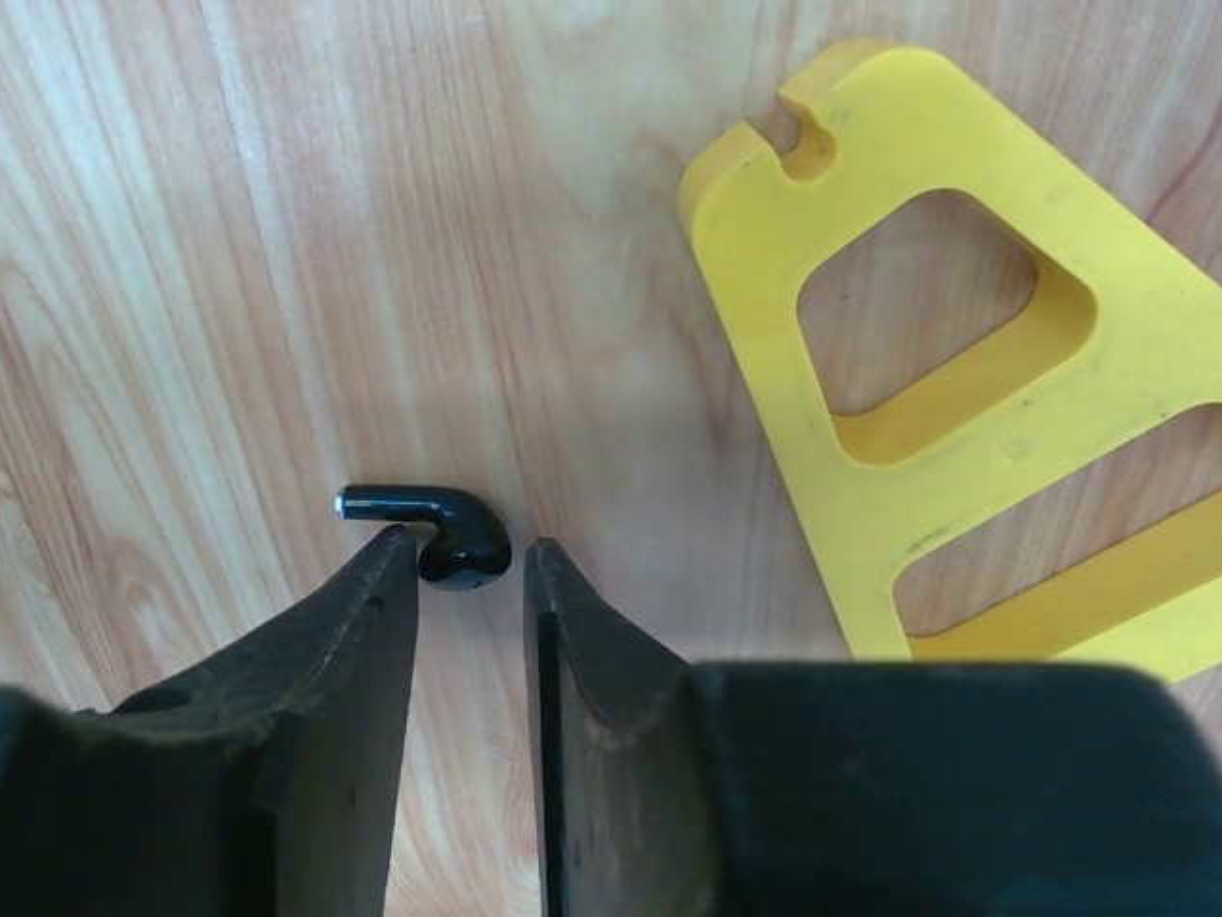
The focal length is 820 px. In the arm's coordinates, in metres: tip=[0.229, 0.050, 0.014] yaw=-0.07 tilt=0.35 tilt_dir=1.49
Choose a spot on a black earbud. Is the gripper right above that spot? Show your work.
Black earbud: pixel (464, 554)
Going straight down, the gripper lands at: (467, 552)
Gap right in the picture ≈ 0.000 m
Gap up in the picture ≈ 0.001 m
Picture right, in the arm's axes = (cos(yaw), sin(yaw)) = (cos(-0.07), sin(-0.07)) = (0.998, -0.070)
Picture up, in the arm's axes = (-sin(yaw), cos(yaw)) = (0.070, 0.998)
Move = gap right * picture right + gap up * picture up = 0.000 * (0.998, -0.070) + 0.001 * (0.070, 0.998) = (0.000, 0.001) m
Target = tip + move = (0.229, 0.050) + (0.000, 0.001) = (0.229, 0.051) m
Distance to move = sqrt(0.000^2 + 0.001^2) = 0.001 m
Lined up (within 0.02 m)? 0.001 < 0.02, so yes
